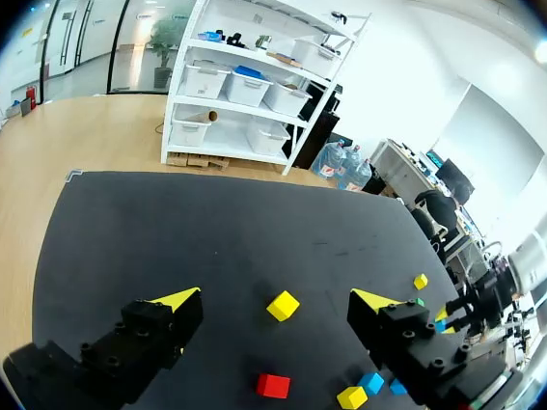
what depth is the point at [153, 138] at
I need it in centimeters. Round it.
159 centimeters
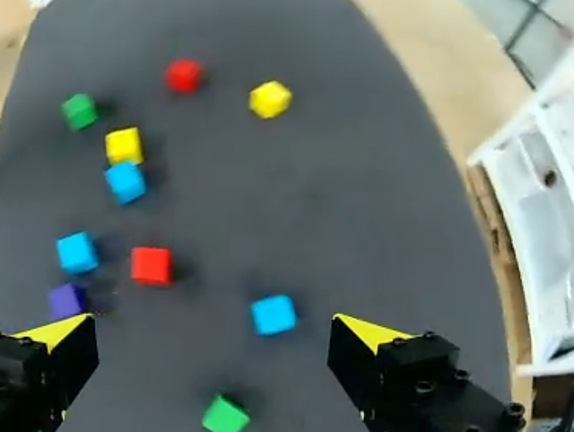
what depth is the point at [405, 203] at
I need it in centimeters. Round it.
41 centimeters
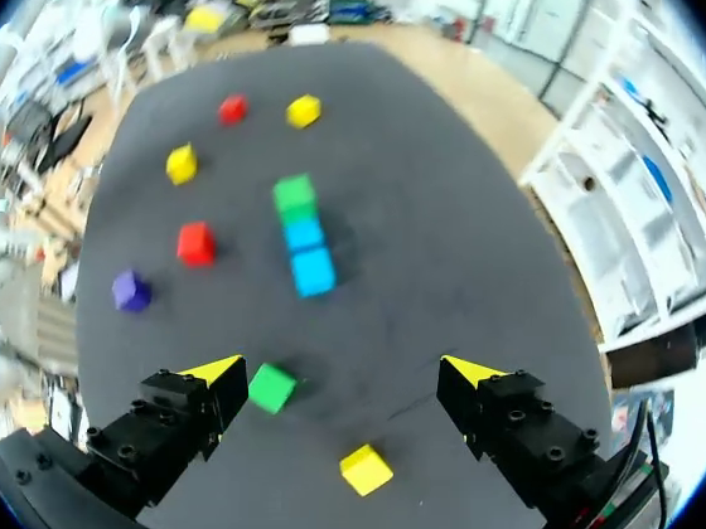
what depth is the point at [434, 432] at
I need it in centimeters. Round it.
21 centimeters
